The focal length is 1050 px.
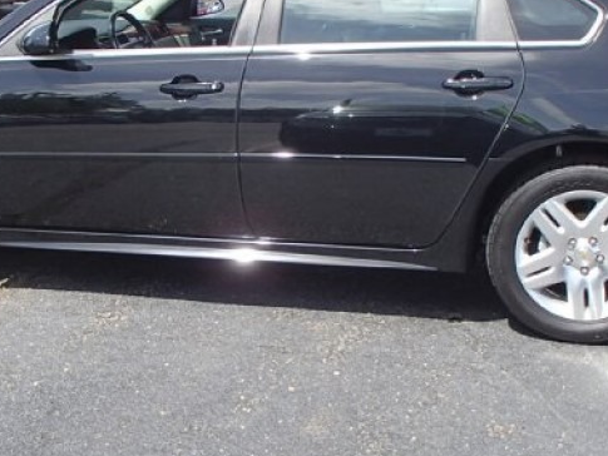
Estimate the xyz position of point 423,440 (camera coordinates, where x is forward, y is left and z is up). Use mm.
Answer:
(3242, -369, -658)

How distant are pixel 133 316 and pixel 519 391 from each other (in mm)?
1618

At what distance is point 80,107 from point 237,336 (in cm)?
111

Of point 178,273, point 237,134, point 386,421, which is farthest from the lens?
point 178,273

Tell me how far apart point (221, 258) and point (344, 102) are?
32.6 inches

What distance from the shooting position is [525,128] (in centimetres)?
378

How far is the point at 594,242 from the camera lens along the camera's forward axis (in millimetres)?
3866

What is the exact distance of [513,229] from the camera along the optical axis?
3899mm

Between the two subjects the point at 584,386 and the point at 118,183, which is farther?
the point at 118,183

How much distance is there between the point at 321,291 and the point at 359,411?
3.92 ft

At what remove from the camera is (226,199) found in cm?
415

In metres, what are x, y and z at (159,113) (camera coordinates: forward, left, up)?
(4.13, 0.56, 0.45)

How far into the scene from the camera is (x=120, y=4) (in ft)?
15.1

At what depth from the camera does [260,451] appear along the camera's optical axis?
3.20 metres

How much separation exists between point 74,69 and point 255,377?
149cm

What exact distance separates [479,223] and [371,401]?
2.93ft

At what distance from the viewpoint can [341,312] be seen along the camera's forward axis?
4337 millimetres

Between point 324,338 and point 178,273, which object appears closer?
point 324,338

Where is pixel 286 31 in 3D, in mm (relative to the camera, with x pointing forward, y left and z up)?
(4067, 67, 759)

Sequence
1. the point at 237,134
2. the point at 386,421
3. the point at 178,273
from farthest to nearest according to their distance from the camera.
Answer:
the point at 178,273, the point at 237,134, the point at 386,421

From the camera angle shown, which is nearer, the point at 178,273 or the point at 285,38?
the point at 285,38

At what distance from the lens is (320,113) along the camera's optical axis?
3.95 metres

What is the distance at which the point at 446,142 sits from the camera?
385 centimetres
